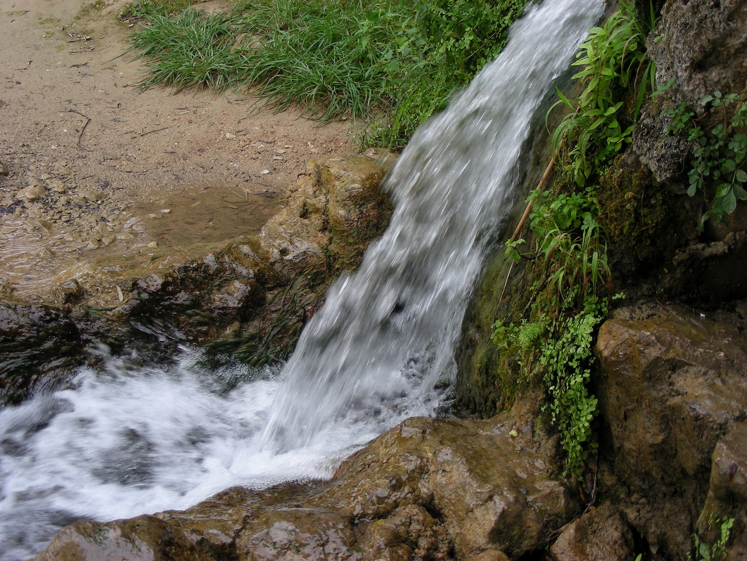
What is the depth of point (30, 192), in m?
3.478
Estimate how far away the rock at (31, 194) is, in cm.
350.0
